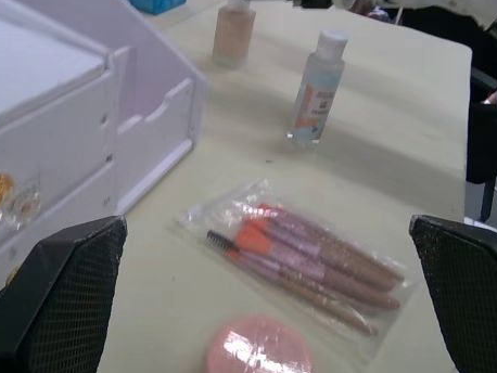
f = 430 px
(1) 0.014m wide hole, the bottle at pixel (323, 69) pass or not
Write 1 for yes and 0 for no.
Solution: 0
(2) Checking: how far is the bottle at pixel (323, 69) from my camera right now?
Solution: 35.3cm or so.
